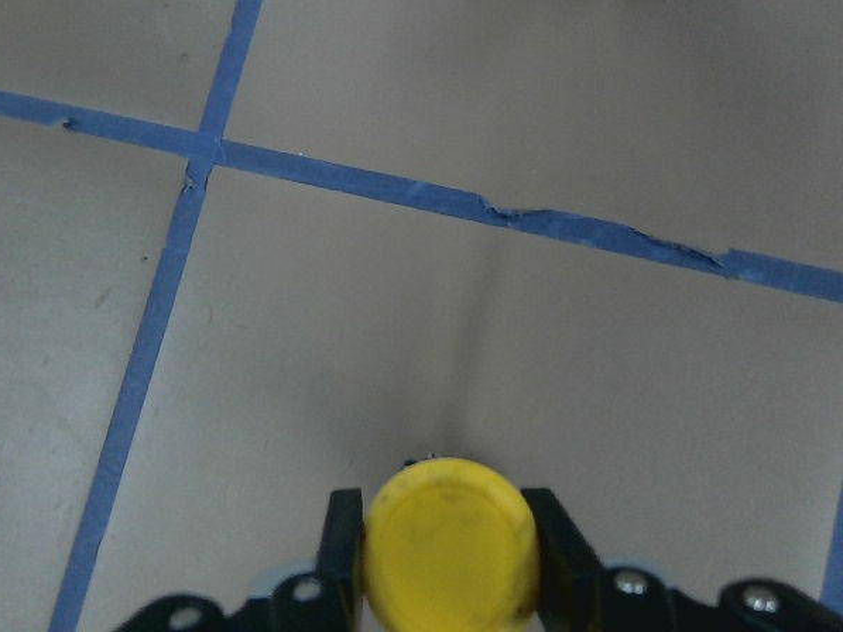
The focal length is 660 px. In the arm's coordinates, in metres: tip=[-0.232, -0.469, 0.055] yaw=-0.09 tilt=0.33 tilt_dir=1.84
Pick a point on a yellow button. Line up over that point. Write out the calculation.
Yellow button: pixel (449, 543)
Where the gripper would land: (442, 531)
Offset right in the image ≈ 0.002 m
Offset up in the image ≈ 0.000 m
Image right, in the arm's axes = (cos(yaw), sin(yaw)) = (cos(-0.09), sin(-0.09)) = (0.996, -0.090)
Image up, in the arm's axes = (-sin(yaw), cos(yaw)) = (0.090, 0.996)
Move = offset right * image right + offset up * image up = 0.002 * (0.996, -0.090) + 0.000 * (0.090, 0.996) = (0.002, 0.000) m
Goal = tip + move = (-0.232, -0.469) + (0.002, 0.000) = (-0.230, -0.469) m
Length of the move = sqrt(0.002^2 + 0.000^2) = 0.002 m
Lined up already (within 0.02 m)? 0.002 < 0.02, so yes
